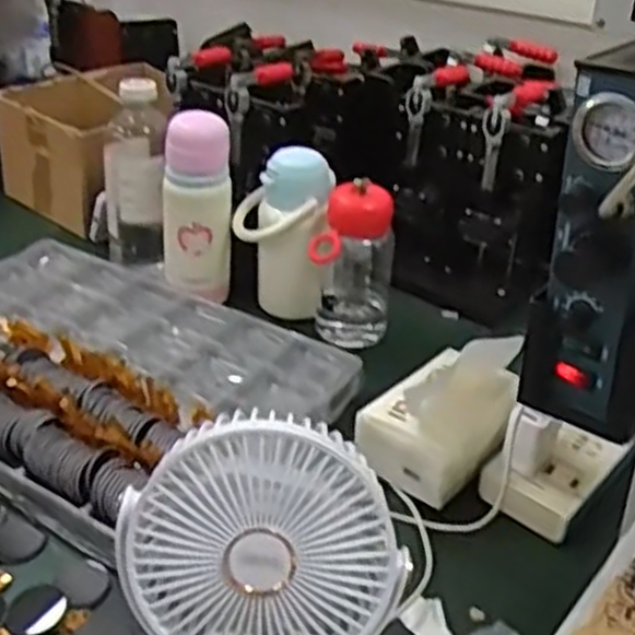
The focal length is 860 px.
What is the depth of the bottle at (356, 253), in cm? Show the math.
Endpoints: (351, 180), (350, 350)
True size ≈ 17.5 cm
Size in pixels = sqrt((351 - 350)^2 + (350 - 180)^2) = 170 px
Depth = focal length * true size / size in pixels = 860 * 17.5 / 170 = 88.5 cm
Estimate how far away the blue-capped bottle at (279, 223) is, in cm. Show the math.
Endpoints: (296, 146), (273, 317)
True size ≈ 18.3 cm
Size in pixels = sqrt((296 - 273)^2 + (317 - 146)^2) = 173 px
Depth = focal length * true size / size in pixels = 860 * 18.3 / 173 = 91.0 cm
